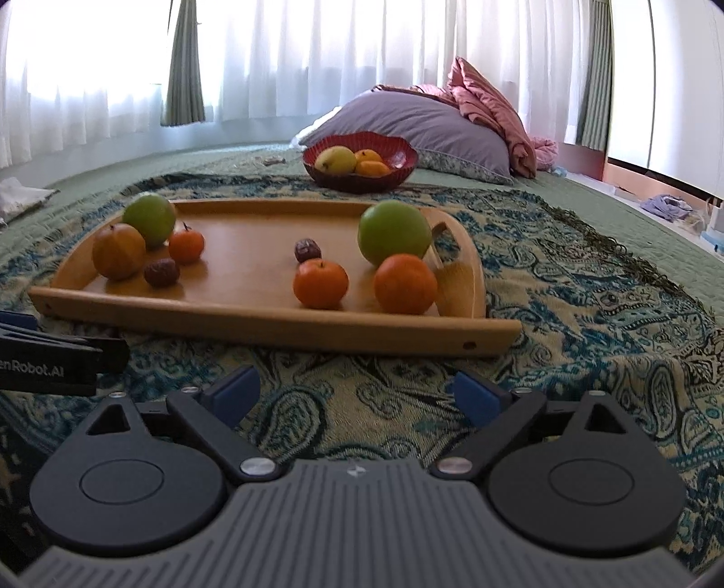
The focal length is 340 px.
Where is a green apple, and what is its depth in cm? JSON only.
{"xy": [393, 227], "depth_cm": 24.9}
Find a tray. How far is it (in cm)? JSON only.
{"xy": [235, 295], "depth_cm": 23.6}
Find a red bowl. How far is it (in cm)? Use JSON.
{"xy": [401, 158], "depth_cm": 61.8}
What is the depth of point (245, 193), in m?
0.516
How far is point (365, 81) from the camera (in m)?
1.462
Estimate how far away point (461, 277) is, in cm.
23.0
